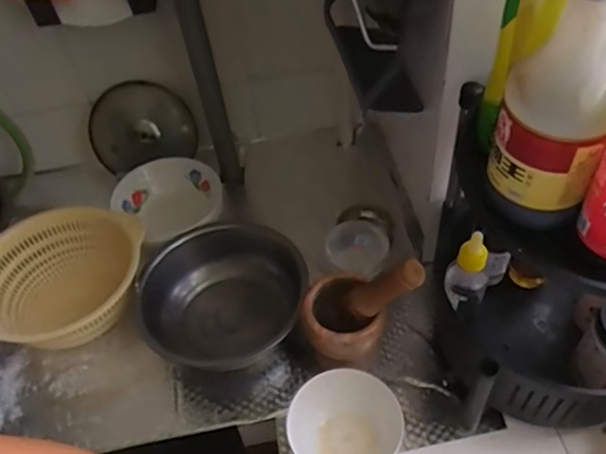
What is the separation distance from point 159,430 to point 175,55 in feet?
1.667

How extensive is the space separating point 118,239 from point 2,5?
308 millimetres

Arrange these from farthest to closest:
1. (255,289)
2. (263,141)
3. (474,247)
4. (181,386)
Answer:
(263,141) > (255,289) > (181,386) > (474,247)

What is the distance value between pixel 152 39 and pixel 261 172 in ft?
0.993

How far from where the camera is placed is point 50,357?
0.731 metres

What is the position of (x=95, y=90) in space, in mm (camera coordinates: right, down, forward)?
(-300, -199, 844)

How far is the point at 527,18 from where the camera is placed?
1.329 ft

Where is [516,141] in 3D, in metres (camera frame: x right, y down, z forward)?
(0.160, -0.064, 0.403)

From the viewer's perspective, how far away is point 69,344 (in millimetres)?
723

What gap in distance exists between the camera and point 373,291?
60.2 centimetres

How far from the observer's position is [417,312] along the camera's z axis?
2.482ft

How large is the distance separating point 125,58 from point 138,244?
0.260 meters

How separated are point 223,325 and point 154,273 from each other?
0.119 meters

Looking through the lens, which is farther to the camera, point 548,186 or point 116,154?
point 116,154

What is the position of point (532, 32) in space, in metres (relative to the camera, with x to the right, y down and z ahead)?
(0.174, -0.147, 0.410)

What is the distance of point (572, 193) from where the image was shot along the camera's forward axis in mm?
407

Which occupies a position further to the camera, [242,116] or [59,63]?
[242,116]

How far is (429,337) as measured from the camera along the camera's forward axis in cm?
74.7

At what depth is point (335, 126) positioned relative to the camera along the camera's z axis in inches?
37.72

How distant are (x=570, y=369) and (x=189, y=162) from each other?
60.1cm

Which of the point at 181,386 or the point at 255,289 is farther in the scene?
the point at 255,289

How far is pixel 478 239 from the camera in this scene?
59.1cm

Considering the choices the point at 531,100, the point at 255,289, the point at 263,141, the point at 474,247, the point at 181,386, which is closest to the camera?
the point at 531,100
